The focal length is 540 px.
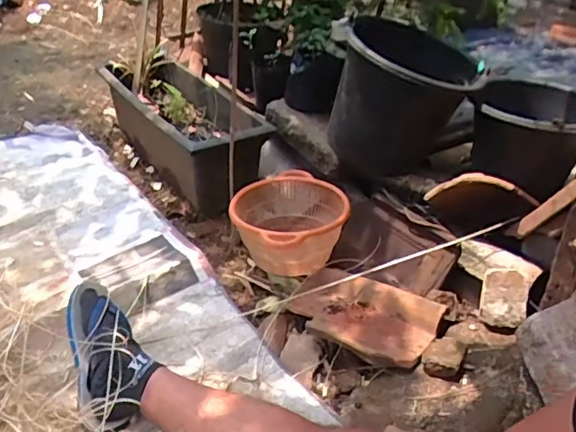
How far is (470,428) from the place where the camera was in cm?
77.9

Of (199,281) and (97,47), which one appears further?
(97,47)

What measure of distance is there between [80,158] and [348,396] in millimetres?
1011

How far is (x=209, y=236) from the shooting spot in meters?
1.260

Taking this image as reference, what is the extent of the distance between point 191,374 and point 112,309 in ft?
0.596

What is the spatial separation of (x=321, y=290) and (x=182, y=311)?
0.276 m

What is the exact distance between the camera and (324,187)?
1.211 m

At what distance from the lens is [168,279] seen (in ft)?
3.635

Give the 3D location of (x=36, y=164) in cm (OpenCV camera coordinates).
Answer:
(-67.0, -13.8, 144.9)

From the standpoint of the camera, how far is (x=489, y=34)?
2.118m

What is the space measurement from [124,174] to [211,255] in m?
0.393

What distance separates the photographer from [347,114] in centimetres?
110.1

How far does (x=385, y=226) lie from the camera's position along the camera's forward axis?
3.804 feet

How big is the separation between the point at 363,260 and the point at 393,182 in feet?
0.588

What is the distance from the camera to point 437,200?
3.531 feet

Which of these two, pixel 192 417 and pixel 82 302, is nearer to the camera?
pixel 192 417

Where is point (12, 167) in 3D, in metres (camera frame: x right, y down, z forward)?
(-0.723, -0.127, 1.428)

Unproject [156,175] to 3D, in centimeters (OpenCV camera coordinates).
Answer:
(-35.1, -10.7, 144.8)

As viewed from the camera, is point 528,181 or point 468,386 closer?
point 468,386

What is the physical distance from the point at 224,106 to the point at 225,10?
17.52 inches

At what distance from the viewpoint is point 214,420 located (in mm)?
732

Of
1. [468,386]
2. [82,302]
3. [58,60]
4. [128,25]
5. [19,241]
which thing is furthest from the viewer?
[128,25]

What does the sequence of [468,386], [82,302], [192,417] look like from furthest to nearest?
[82,302]
[468,386]
[192,417]
